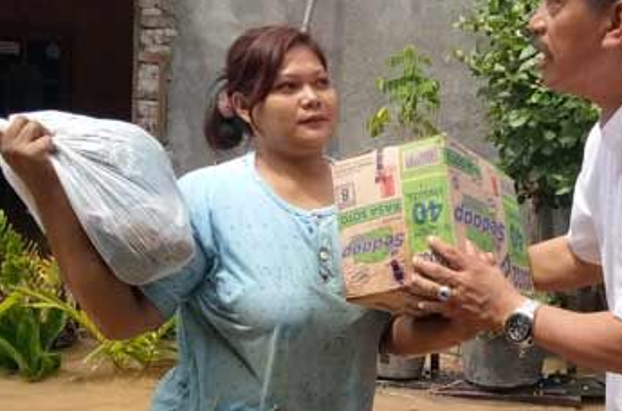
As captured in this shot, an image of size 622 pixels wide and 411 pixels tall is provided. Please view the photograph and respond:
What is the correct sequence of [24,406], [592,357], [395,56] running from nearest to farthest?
[592,357] < [24,406] < [395,56]

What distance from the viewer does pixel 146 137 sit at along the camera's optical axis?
2.13 meters

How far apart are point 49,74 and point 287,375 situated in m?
9.48

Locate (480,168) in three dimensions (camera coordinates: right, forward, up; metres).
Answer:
(0.39, 2.22, 0.09)

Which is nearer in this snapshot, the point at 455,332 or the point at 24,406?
the point at 455,332

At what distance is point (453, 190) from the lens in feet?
6.66

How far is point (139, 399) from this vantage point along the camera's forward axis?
5.14 m

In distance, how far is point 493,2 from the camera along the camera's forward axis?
563 centimetres

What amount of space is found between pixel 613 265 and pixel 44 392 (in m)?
3.83

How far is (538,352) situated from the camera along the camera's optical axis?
515 centimetres

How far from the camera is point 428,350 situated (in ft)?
7.51

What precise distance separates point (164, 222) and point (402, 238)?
0.49 meters

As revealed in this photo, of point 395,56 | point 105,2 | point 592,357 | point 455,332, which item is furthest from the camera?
point 105,2

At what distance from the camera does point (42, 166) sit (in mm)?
1962

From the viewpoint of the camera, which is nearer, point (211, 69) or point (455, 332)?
point (455, 332)

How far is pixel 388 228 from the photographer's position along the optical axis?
2026 mm

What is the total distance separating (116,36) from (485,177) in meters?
9.49

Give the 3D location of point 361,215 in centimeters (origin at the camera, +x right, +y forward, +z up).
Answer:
(11, 207, -2)

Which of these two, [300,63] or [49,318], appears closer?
[300,63]

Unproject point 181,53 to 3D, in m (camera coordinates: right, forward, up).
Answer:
(-0.90, 7.10, 1.07)

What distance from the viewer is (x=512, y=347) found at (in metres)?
5.07

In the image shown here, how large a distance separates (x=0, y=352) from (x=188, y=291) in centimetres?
351

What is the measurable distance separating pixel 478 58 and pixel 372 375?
12.0ft
